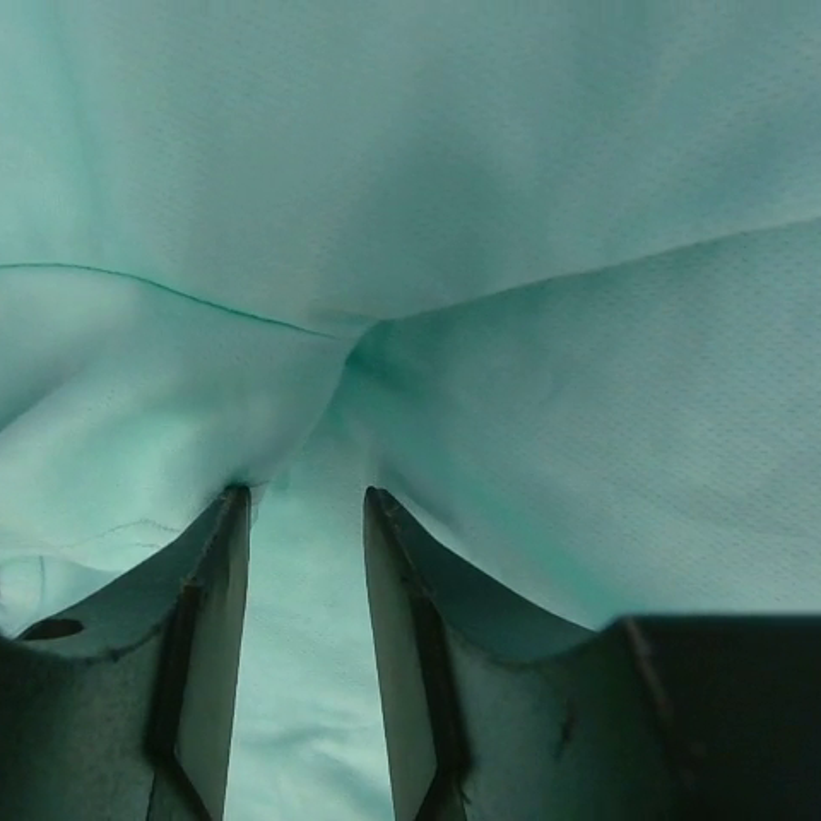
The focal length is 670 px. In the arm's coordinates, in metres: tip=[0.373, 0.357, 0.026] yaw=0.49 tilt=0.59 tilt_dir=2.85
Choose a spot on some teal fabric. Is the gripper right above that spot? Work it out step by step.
Teal fabric: pixel (502, 264)
Spot straight below the gripper: (328, 477)
Gap right in the image ≈ 0.035 m
Gap up in the image ≈ 0.056 m
Image right, in the arm's axes = (cos(yaw), sin(yaw)) = (cos(0.49), sin(0.49)) = (0.882, 0.471)
Image up, in the arm's axes = (-sin(yaw), cos(yaw)) = (-0.471, 0.882)
Move = gap right · image right + gap up · image up = 0.035 · (0.882, 0.471) + 0.056 · (-0.471, 0.882) = (0.004, 0.066) m
Target = tip + move = (0.373, 0.357) + (0.004, 0.066) = (0.377, 0.423) m
Distance to move = √(0.004² + 0.066²) = 0.066 m
Lined up (within 0.02 m)? 0.066 ≥ 0.02, so no
